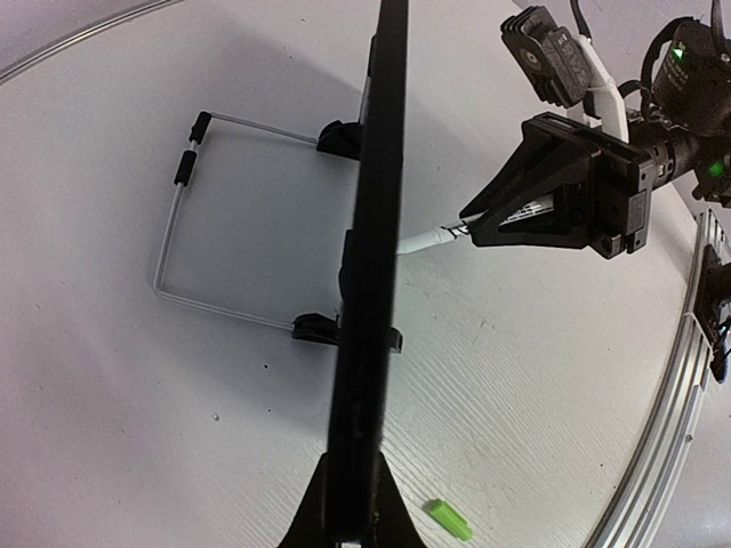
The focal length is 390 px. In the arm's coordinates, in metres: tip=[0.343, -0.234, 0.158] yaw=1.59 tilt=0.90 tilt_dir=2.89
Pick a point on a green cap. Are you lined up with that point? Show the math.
Green cap: pixel (440, 510)
Where the gripper would land if it went straight down: (280, 439)
Error right in the picture: about 0.112 m
Error up in the picture: about -0.056 m
Picture right, in the arm's axes = (cos(yaw), sin(yaw)) = (cos(1.59), sin(1.59)) = (-0.019, 1.000)
Picture up, in the arm's axes = (-sin(yaw), cos(yaw)) = (-1.000, -0.019)
Move = error right * picture right + error up * picture up = 0.112 * (-0.019, 1.000) + (-0.056) * (-1.000, -0.019) = (0.054, 0.113) m
Target = tip + move = (0.343, -0.234) + (0.054, 0.113) = (0.397, -0.121) m
Length of the move = sqrt(0.054^2 + 0.113^2) = 0.125 m
Lined up (within 0.02 m)? 0.125 >= 0.02, so no
